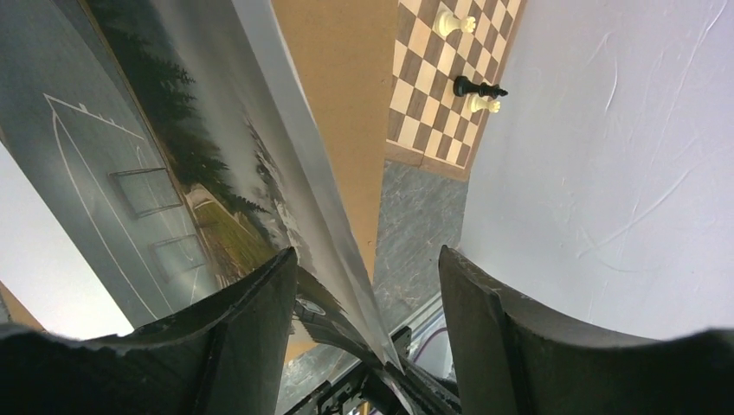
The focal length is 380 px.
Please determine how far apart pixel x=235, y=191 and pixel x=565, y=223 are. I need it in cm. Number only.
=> 54.2
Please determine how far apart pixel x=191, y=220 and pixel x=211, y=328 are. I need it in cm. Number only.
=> 21.6
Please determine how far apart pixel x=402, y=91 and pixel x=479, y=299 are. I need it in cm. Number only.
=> 33.0
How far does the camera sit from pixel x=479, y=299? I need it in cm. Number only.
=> 9.4
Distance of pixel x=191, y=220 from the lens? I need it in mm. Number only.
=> 265
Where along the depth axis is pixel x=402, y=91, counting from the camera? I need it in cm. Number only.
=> 39.0
